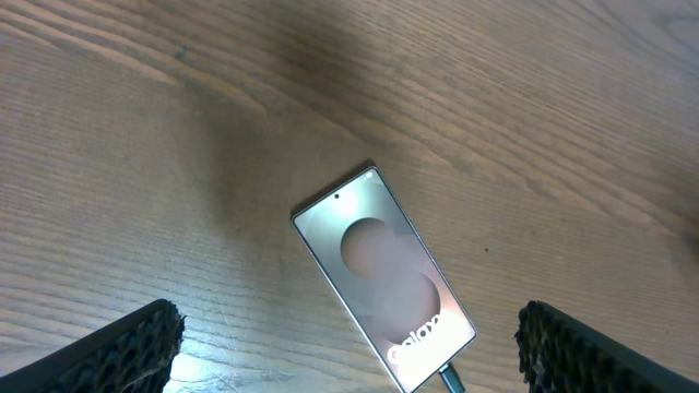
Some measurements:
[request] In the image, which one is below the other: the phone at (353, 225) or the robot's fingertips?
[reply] the robot's fingertips
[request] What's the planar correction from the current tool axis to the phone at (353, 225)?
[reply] right 0.1 cm, down 6.3 cm
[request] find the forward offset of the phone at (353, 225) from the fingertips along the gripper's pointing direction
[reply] 15.8 cm
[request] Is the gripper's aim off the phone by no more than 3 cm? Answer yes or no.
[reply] no
